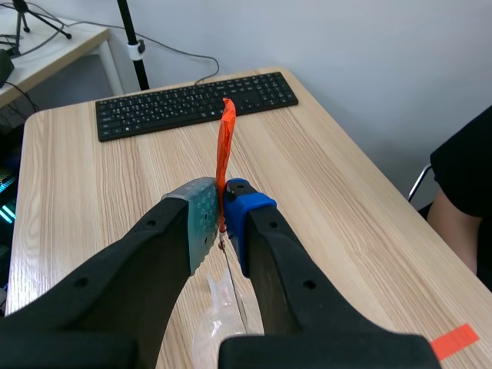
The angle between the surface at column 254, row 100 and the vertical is 87 degrees.
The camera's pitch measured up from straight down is 40 degrees.
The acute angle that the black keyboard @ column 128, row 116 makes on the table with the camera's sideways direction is 18 degrees.
